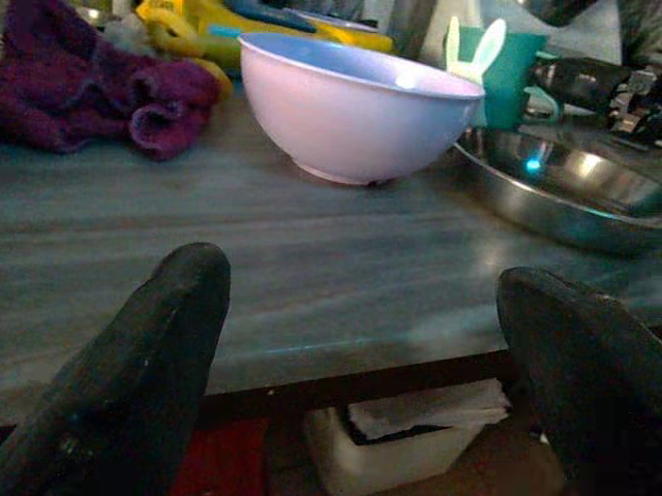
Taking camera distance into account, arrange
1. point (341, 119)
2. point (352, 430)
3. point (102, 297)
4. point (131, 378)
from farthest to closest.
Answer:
point (352, 430) → point (341, 119) → point (102, 297) → point (131, 378)

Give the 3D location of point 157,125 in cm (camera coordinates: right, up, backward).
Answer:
(-9.7, 6.7, -22.2)

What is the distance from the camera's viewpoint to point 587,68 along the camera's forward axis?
27.6 cm

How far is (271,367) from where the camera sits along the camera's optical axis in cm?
12.8

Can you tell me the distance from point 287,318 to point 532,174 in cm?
25.1

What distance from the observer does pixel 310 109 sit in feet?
0.63

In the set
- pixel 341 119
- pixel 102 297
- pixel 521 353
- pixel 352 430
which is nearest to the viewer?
pixel 521 353

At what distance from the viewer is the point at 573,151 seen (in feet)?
1.05

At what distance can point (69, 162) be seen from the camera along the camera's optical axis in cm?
19.1

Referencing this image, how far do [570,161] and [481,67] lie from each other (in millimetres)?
99

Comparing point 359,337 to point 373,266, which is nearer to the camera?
point 359,337

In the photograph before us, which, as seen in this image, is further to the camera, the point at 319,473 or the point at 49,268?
the point at 319,473

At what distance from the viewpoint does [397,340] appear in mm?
146

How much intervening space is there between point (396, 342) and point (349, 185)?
117 millimetres

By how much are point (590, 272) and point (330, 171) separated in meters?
0.14

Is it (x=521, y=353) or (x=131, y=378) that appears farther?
(x=521, y=353)

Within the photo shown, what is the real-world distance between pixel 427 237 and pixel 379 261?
0.135 ft

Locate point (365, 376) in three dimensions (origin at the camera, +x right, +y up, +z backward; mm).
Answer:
(10, -44, -147)

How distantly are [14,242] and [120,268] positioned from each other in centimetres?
3.7

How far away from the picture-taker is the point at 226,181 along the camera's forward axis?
21.1 centimetres

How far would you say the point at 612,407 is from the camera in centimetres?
6.3

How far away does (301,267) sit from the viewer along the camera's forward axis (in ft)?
0.54

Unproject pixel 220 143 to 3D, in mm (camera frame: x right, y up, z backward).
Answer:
(-71, 65, -250)
